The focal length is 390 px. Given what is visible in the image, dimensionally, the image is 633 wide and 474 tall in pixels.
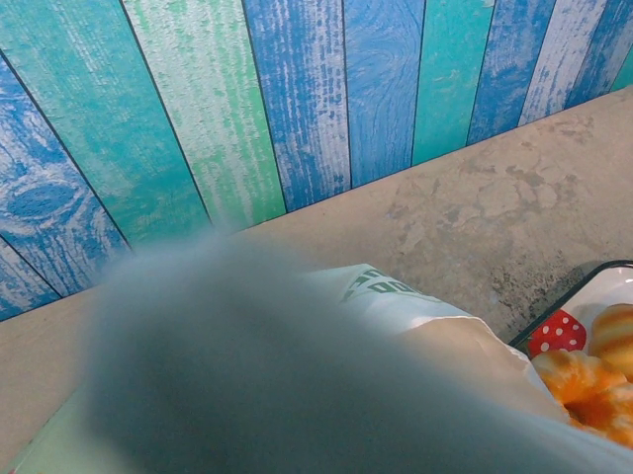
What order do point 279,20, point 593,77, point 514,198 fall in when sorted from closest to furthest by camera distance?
point 279,20 → point 514,198 → point 593,77

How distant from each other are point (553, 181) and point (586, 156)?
0.245ft

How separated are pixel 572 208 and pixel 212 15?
0.44m

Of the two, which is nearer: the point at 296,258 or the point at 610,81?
the point at 296,258

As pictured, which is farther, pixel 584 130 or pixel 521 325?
pixel 584 130

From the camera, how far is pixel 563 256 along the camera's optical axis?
408mm

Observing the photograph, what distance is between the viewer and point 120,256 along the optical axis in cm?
44.6

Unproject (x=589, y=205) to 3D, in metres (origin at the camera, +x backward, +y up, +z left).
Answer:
(-0.450, 0.037, -0.320)

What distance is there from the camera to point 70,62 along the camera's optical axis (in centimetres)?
30.9

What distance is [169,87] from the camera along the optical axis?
1.155 ft

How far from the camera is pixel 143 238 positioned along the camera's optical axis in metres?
0.44

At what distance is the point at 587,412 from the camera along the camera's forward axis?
0.913 feet

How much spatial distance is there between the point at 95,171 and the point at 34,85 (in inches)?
3.46

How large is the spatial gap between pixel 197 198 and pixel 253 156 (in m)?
0.08

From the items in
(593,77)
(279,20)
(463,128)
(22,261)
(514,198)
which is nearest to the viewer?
(279,20)

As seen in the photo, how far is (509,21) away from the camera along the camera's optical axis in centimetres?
45.6

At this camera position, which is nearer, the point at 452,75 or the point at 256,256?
the point at 256,256

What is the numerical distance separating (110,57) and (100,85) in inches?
1.02

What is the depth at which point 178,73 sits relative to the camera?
0.35 metres

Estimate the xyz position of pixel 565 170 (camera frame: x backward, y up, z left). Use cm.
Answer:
(-49.4, 8.7, -31.9)

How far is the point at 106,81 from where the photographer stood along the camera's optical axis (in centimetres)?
32.8

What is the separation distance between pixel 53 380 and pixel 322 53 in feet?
1.36

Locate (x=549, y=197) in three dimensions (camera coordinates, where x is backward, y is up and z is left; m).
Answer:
(-0.465, 0.049, -0.281)
